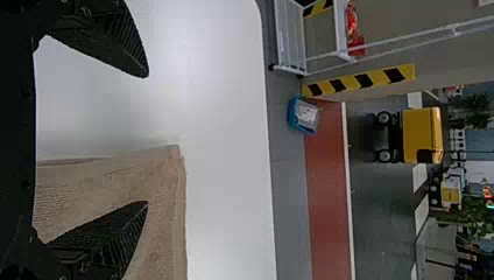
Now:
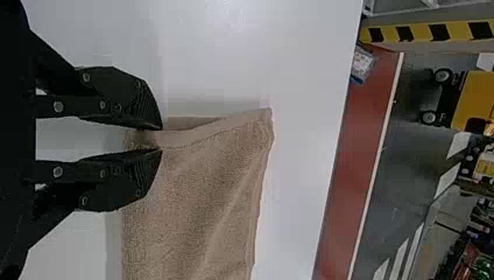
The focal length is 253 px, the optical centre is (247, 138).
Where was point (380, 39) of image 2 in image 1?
[319, 92]
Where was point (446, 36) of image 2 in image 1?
[370, 83]
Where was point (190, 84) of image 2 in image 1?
[85, 122]
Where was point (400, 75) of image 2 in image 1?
[347, 122]
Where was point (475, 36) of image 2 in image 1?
[392, 80]
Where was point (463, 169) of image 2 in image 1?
[432, 200]
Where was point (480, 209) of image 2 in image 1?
[462, 238]
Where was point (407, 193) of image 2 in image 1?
[388, 233]
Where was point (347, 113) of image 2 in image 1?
[308, 163]
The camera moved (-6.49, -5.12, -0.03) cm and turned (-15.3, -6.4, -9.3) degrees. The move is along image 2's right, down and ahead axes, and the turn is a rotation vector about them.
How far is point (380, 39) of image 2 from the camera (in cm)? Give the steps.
In image 1: (319, 92)
Lens distortion: small
Corrected for the turn = (319, 92) rotated by (15.3, 6.4, 9.3) degrees = (372, 30)
Shift in y = 30 − 39 = -9 px, too small to triangulate
Estimated depth ≈ 177.3 cm
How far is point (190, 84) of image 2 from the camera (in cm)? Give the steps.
In image 1: (85, 122)
Lens distortion: small
Corrected for the turn = (85, 122) rotated by (15.3, 6.4, 9.3) degrees = (123, 30)
Shift in x = 123 − 190 = -67 px
Pixels from centre = 123 − 247 = -124 px
Depth = (focal length × move right − pixels from centre × move ahead) ÷ shift = (253 × (-6.49) − (-124) × (-0.03)) ÷ (-67) = (-1641.97 − 3.72) ÷ (-67) = -1645.69 ÷ (-67) = 24.6 cm
